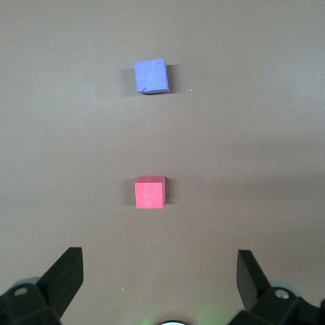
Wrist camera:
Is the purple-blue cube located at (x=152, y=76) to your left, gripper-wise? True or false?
True.
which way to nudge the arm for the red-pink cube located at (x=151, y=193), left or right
Left.
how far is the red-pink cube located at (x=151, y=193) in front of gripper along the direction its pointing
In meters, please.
Roughly 0.408m.
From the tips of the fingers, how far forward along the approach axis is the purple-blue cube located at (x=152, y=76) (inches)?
Roughly 15.0in.
